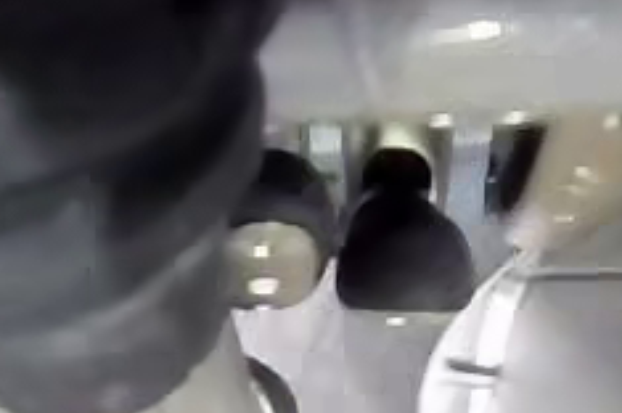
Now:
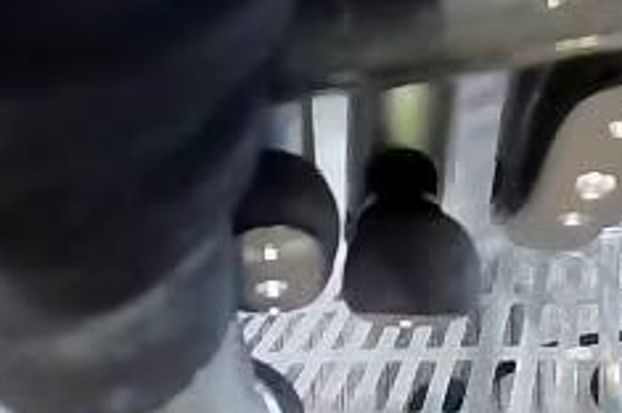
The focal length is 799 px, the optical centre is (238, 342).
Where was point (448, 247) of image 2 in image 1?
on the gripper
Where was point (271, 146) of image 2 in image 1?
on the gripper
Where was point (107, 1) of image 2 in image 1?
on the gripper
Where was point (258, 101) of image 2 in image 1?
on the gripper
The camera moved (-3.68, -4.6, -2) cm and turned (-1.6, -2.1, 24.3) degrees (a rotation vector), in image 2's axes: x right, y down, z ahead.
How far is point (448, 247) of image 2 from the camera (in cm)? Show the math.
Match in image 1: it moves with the camera, so can't triangulate
Depth ≈ 11.9 cm
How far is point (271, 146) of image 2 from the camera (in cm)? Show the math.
Match in image 1: it moves with the camera, so can't triangulate
Depth ≈ 10.0 cm
